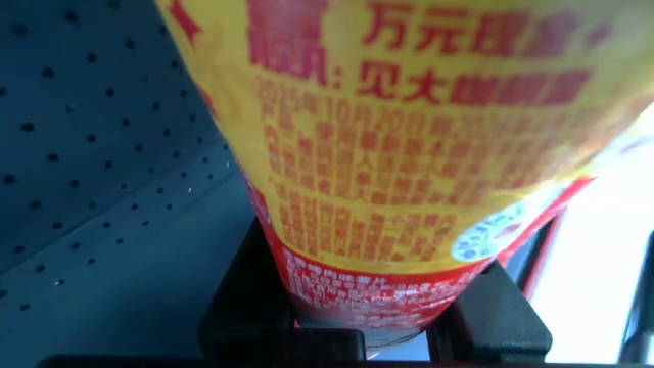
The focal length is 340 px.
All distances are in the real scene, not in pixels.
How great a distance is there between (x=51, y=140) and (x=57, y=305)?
14.3 cm

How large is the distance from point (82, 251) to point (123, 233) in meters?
0.032

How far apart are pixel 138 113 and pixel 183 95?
1.52 inches

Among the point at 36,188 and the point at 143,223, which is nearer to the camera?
the point at 36,188

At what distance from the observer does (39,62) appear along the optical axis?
0.182 m

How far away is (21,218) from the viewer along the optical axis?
21.6 centimetres

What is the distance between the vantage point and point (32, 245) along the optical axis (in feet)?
0.755

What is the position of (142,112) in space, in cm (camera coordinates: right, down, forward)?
(-13.6, -5.6, 24.6)

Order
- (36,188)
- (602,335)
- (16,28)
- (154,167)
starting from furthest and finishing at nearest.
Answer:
(602,335) > (154,167) > (36,188) > (16,28)

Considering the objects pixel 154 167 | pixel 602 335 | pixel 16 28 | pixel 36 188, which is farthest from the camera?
pixel 602 335

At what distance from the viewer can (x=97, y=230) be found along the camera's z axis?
0.265 meters

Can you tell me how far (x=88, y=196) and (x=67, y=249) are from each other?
0.046m

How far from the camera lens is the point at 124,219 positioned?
28.1cm

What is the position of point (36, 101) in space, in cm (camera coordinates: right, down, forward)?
(-16.6, -5.0, 19.0)

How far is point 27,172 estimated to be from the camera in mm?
205

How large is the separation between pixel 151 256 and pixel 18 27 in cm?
20.6

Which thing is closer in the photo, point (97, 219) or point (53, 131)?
point (53, 131)

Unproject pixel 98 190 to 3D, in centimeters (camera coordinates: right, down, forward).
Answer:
(-17.1, 0.2, 25.0)

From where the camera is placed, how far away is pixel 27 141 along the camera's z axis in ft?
0.646

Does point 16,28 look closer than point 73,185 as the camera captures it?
Yes

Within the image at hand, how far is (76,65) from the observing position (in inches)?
7.76

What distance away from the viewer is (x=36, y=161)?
0.206 meters

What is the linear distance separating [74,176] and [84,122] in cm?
4.0
